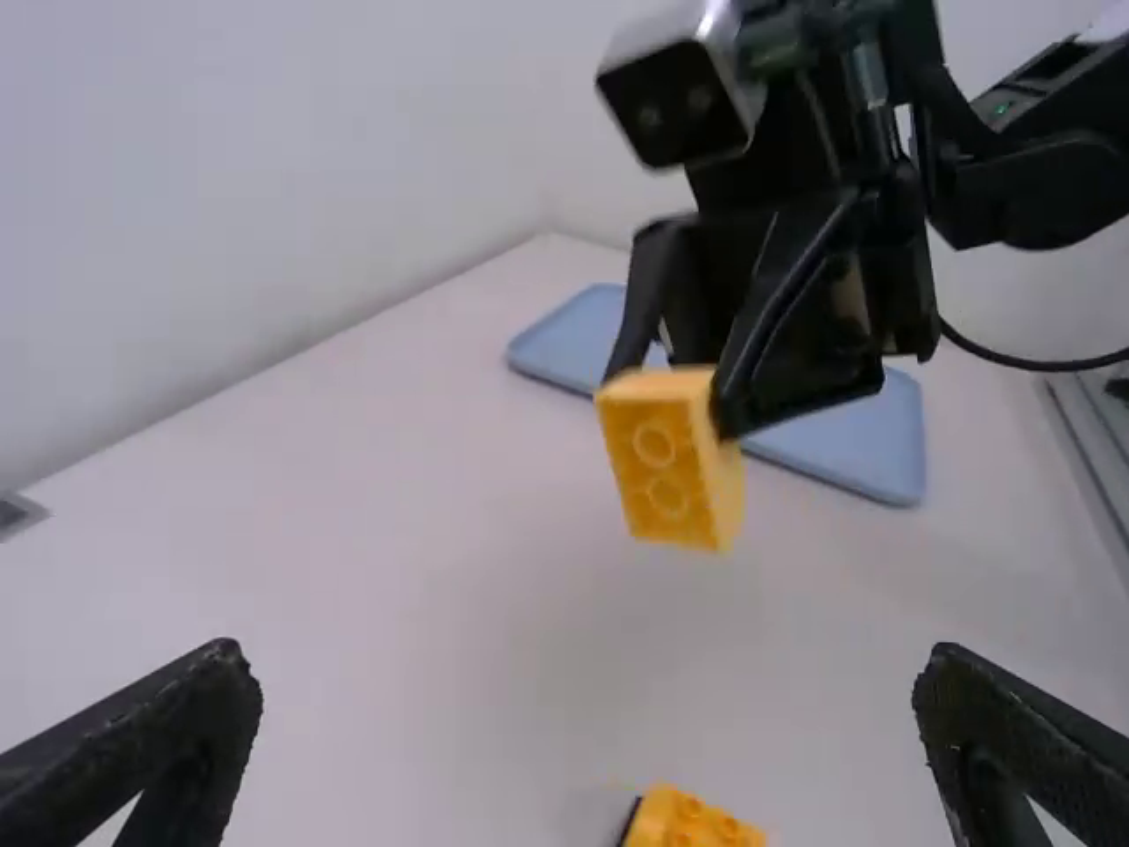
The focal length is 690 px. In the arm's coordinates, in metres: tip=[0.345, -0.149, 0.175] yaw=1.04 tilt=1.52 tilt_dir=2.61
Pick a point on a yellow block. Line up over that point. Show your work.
Yellow block: at (671, 459)
Going straight down, the gripper lands: below the picture
Error right in the picture ~ 0.025 m
Error up in the picture ~ 0.086 m
Picture right, in the arm's axes = (cos(yaw), sin(yaw)) = (cos(1.04), sin(1.04)) = (0.506, 0.862)
Picture up, in the arm's axes = (-sin(yaw), cos(yaw)) = (-0.862, 0.506)
Move = error right * picture right + error up * picture up = 0.025 * (0.506, 0.862) + 0.086 * (-0.862, 0.506) = (-0.061, 0.065) m
New position = tip + move = (0.345, -0.149) + (-0.061, 0.065) = (0.284, -0.084) m
Length of the move = sqrt((-0.061)**2 + 0.065**2) = 0.089 m
Lined up to begin with (within 0.02 m)? 0.089 >= 0.02, so no
